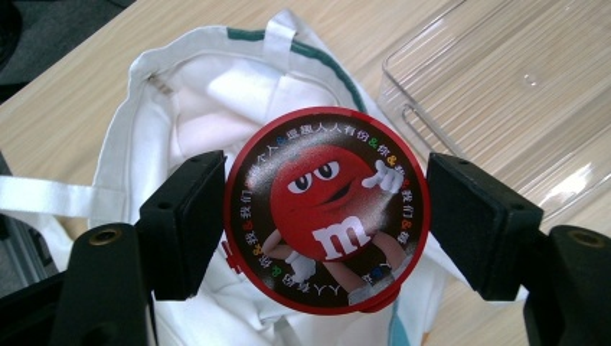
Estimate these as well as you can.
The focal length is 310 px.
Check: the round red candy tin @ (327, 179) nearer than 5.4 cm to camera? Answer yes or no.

no

